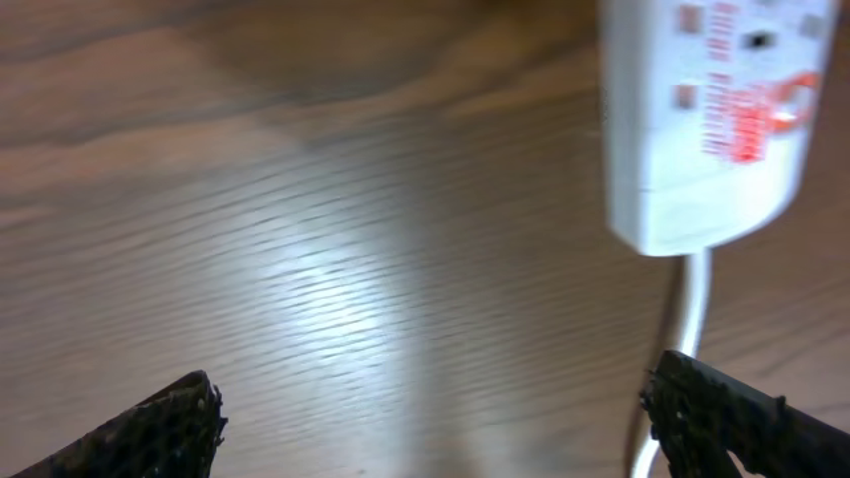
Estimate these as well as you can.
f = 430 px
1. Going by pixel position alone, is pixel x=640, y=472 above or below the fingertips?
Below.
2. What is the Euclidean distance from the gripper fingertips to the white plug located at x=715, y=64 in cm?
Approx. 13 cm.
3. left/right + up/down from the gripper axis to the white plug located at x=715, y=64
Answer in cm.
Right 9 cm, up 7 cm.
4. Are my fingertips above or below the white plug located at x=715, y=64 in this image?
Below.
